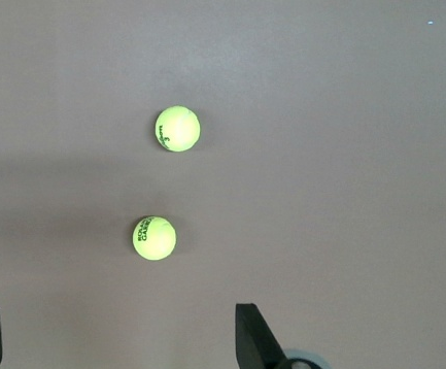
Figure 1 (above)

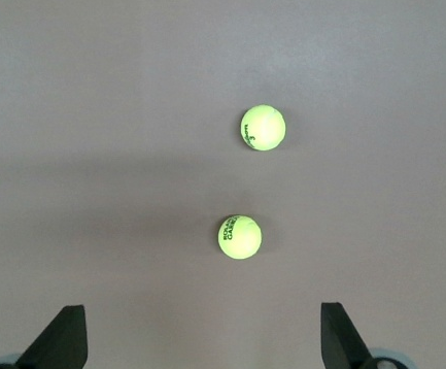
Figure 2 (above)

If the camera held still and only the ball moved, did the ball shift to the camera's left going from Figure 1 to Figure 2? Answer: no
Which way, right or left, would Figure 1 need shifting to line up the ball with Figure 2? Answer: right
